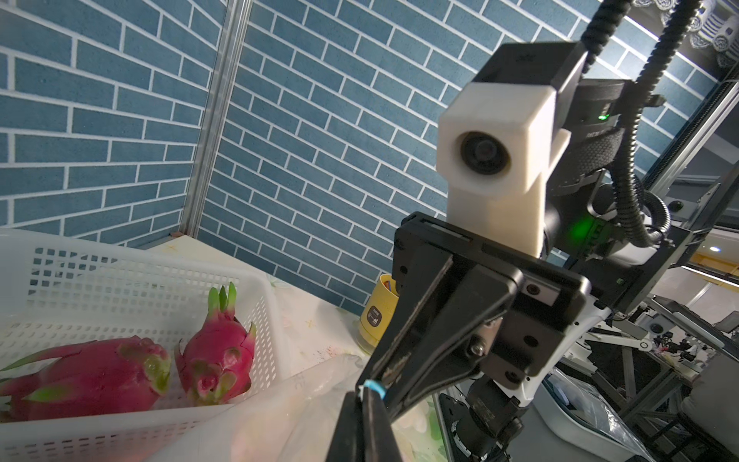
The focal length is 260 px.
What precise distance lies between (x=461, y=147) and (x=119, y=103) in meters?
0.56

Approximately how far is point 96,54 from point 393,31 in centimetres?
50.9

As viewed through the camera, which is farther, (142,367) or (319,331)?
(319,331)

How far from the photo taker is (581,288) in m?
0.12

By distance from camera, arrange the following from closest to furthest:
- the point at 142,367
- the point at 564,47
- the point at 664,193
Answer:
the point at 564,47 < the point at 142,367 < the point at 664,193

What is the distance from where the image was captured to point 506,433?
42.7 cm

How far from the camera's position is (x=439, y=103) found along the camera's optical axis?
0.58 metres

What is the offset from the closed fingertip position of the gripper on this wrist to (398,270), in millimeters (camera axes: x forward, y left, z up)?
(78, -25, 36)

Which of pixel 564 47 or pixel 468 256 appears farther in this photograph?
pixel 468 256

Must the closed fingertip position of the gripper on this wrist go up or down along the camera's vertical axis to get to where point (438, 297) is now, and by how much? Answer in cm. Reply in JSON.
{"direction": "up", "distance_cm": 2.6}

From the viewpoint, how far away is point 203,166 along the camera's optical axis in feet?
2.14

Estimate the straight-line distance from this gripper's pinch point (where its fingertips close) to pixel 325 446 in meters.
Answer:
0.15

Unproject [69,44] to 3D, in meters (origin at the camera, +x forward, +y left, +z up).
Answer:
(0.327, 0.368, 0.241)

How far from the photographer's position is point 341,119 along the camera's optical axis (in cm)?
61.3

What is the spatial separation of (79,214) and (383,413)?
1.935ft

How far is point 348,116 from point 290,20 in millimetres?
217

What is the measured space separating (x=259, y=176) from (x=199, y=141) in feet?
0.50

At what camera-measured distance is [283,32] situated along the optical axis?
1.867ft

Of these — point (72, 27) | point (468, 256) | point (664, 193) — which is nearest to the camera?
point (468, 256)

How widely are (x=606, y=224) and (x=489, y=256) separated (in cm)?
13.1

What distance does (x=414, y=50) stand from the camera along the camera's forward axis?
0.56 m

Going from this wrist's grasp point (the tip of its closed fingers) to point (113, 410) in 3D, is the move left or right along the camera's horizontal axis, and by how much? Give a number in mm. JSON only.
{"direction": "left", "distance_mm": 229}

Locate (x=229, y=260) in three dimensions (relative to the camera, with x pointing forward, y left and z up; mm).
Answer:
(669, 341, -32)

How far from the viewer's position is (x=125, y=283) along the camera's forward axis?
38.4 centimetres

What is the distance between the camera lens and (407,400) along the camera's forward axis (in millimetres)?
114

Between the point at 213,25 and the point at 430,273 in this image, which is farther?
the point at 213,25

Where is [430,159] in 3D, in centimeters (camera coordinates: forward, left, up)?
(62.4, -16.8, 19.8)
